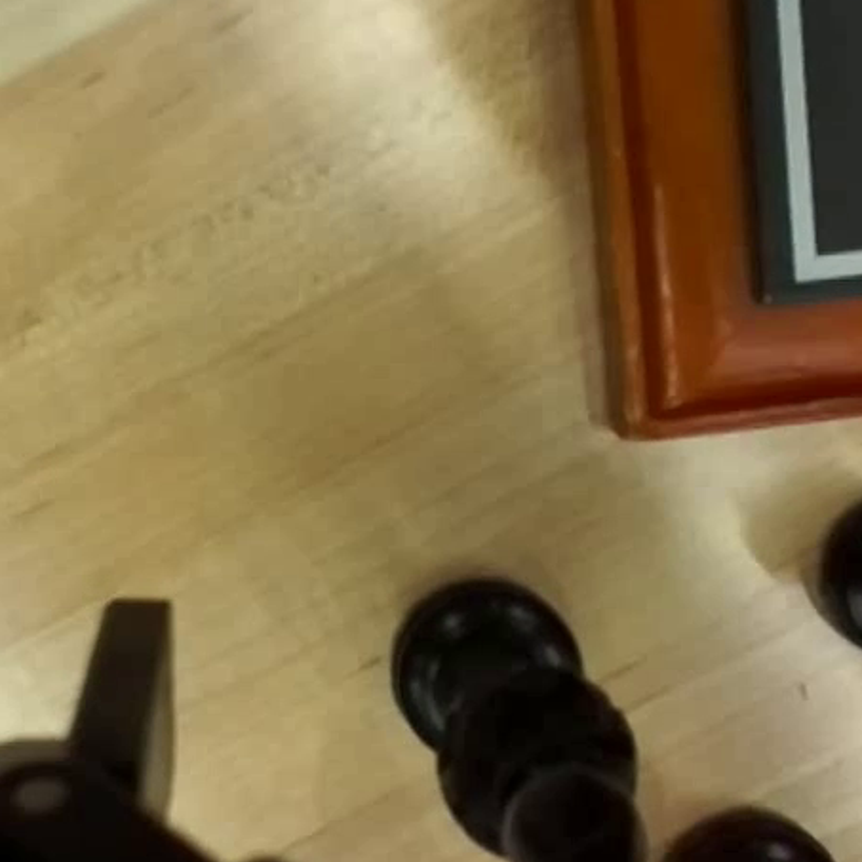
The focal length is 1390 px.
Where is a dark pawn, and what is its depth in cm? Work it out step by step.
Pixel: (505, 708)
Edges: (447, 802), (609, 702)
Span in pixels = sqrt((609 - 447)**2 + (802 - 702)**2) = 190 px
True span ~ 2.5 cm
Depth = focal length * true span / span in pixels = 1390 * 2.5 / 190 = 18.3 cm
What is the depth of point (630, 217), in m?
0.210
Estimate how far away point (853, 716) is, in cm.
23.6
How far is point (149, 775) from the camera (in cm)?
12.8
